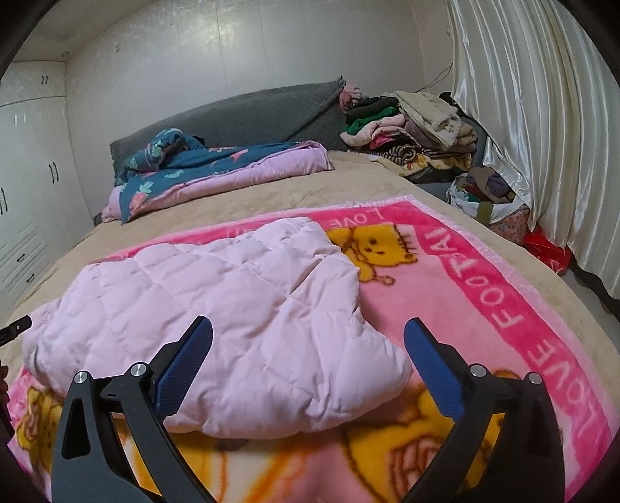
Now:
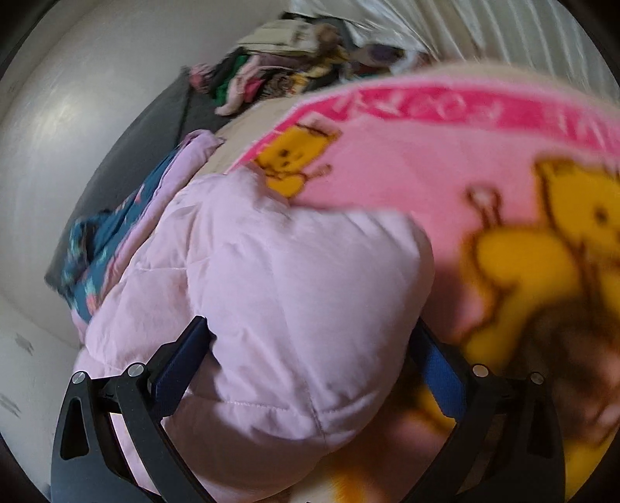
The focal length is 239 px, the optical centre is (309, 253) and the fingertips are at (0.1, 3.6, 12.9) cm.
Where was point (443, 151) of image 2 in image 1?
[458, 327]
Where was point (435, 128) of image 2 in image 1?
[469, 306]
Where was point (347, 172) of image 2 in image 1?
[398, 295]
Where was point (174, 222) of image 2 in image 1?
[291, 259]
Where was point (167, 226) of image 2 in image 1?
[283, 256]
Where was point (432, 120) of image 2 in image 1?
[472, 298]
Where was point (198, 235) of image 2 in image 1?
[309, 288]
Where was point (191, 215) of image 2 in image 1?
[307, 265]
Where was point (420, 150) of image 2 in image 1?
[447, 316]
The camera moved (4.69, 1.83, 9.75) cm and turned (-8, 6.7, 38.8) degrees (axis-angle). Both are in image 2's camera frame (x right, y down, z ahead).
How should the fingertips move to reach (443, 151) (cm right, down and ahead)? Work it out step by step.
In image 1: (458, 327)
Lens distortion: too large to triangulate
Estimated depth ~ 15.9 cm
Right of the camera ~ 10.9 cm
Down from the camera ~ -8.4 cm
Offset = (right, down, depth) - fingertips = (10.9, -8.4, 15.9) - (0.1, 3.6, 12.9) = (10.8, -12.0, 3.0) cm
Between the fingers? no
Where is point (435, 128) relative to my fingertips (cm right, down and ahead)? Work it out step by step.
In image 1: (469, 306)
Lens distortion: too large to triangulate
Estimated depth ~ 18.2 cm
Right of the camera ~ 12.1 cm
Down from the camera ~ -12.0 cm
Offset = (right, down, depth) - fingertips = (12.1, -12.0, 18.2) - (0.1, 3.6, 12.9) = (12.0, -15.6, 5.3) cm
Between the fingers? no
